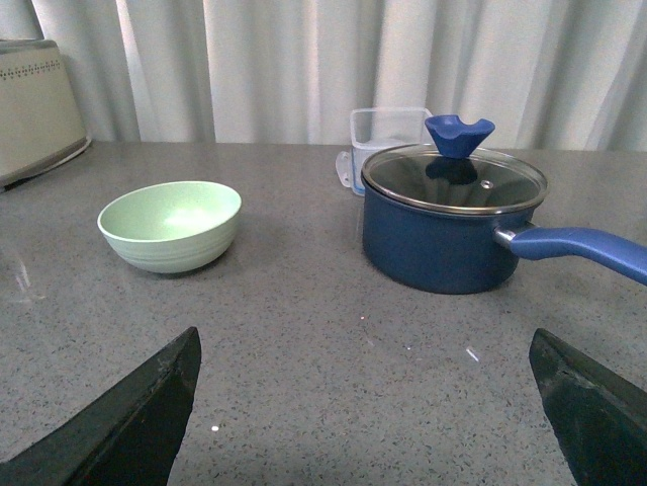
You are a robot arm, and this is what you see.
Query: What's the distance to the spot at (6, 383) from the camera position in cm? Answer in JSON.
Result: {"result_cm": 28.3}
Query: What's the distance to the spot at (94, 247) from the camera position in cm? Answer in JSON.
Result: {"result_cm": 44.4}
Query: What's the distance to the spot at (233, 172) from the camera position in cm? Answer in JSON.
Result: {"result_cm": 64.8}
Query: What's the distance to the spot at (24, 153) from the camera position in cm? Answer in JSON.
Result: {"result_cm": 60.8}
Query: What's the distance to the spot at (289, 182) from the camera position in cm? Answer in JSON.
Result: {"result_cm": 60.9}
Query: What's the distance to the spot at (528, 383) from the camera position in cm? Answer in JSON.
Result: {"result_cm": 28.4}
